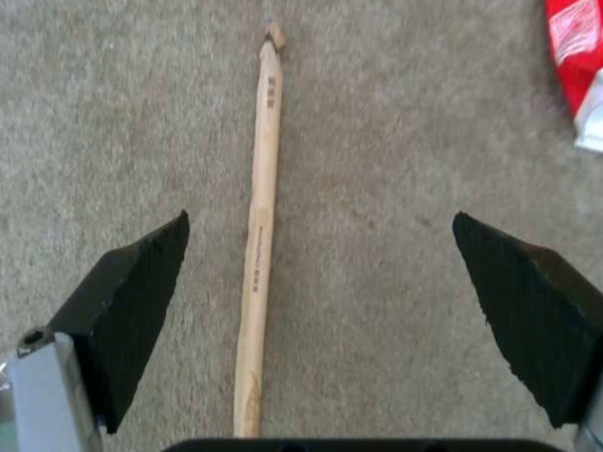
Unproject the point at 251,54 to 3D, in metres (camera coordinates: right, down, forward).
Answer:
(-0.042, -0.108, 0.271)

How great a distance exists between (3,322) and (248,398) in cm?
19.3

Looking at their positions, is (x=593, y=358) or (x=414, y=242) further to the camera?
(x=414, y=242)

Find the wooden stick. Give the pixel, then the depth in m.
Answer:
(261,254), 0.234 m

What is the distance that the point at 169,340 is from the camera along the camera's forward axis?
9.36 inches

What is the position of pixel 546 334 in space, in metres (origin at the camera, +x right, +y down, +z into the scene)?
(0.063, 0.021, 0.084)

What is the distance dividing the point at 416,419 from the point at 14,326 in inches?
11.92

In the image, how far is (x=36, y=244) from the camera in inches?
9.76

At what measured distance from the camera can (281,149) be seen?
0.26 meters

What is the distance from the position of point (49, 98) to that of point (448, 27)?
339mm

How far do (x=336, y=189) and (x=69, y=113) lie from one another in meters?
0.23

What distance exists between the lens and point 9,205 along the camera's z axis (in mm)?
252

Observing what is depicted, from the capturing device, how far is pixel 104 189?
25.4 cm

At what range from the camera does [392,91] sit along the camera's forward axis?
267 mm

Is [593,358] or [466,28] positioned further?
[466,28]

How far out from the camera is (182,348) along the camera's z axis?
0.779 ft

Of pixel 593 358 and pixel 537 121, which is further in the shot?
pixel 537 121

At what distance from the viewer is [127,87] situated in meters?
0.27
